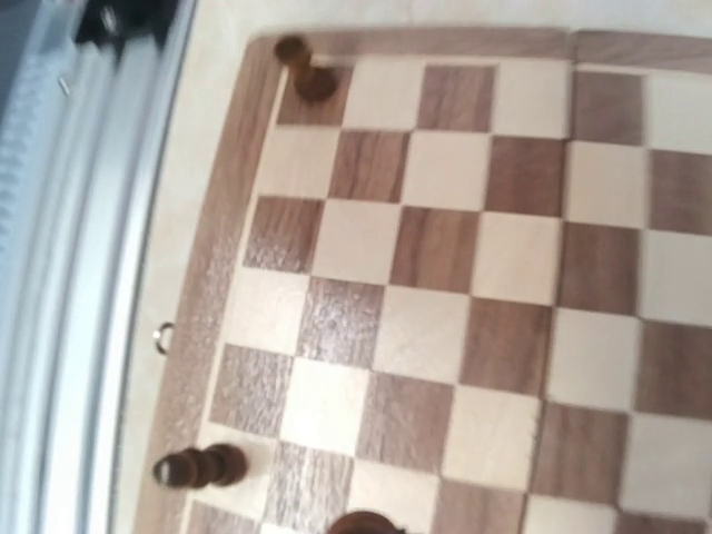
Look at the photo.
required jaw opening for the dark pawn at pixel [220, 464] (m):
0.012
